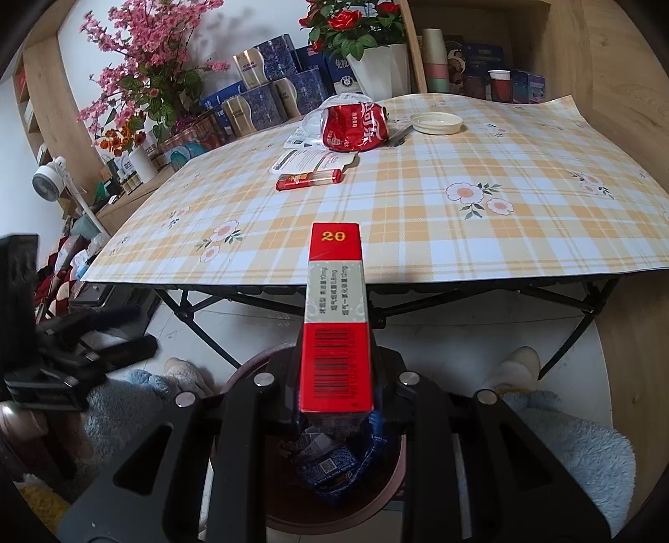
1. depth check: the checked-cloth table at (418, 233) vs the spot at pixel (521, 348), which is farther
the spot at pixel (521, 348)
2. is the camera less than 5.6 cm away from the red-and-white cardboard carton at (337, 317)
no
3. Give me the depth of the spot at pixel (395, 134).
36.6 cm
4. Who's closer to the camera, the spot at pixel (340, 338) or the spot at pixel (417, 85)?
the spot at pixel (340, 338)
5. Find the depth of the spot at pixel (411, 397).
7.1 cm
